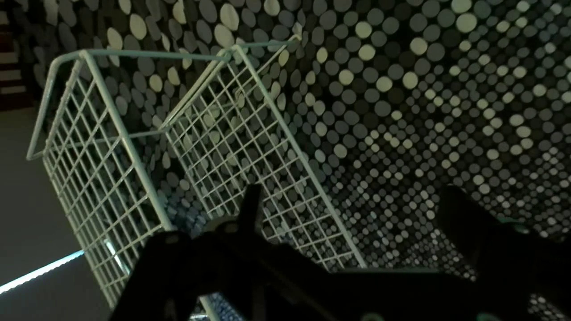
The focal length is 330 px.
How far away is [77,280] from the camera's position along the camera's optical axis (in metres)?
1.36

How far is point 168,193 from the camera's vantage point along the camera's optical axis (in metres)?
0.94

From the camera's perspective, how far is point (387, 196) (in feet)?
1.68

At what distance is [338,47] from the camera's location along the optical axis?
492mm

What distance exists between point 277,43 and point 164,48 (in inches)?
14.61

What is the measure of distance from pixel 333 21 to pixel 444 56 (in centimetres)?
16.8

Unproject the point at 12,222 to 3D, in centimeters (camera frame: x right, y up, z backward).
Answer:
(-115.1, -25.4, -136.9)

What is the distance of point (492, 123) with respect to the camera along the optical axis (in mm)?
404

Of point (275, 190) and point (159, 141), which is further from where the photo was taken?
point (159, 141)

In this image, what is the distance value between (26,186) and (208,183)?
46.07 inches

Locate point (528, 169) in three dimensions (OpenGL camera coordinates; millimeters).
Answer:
(290, -9, -395)

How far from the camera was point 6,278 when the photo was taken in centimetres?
125.7

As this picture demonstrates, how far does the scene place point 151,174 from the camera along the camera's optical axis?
3.180 feet

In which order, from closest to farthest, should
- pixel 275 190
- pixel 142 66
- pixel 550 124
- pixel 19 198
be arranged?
pixel 550 124
pixel 275 190
pixel 142 66
pixel 19 198

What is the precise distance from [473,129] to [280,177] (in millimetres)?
344

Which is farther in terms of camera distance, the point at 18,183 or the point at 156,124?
the point at 18,183

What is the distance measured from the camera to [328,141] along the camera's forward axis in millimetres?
535

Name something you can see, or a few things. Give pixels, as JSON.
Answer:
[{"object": "white stand", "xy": [129, 142]}]
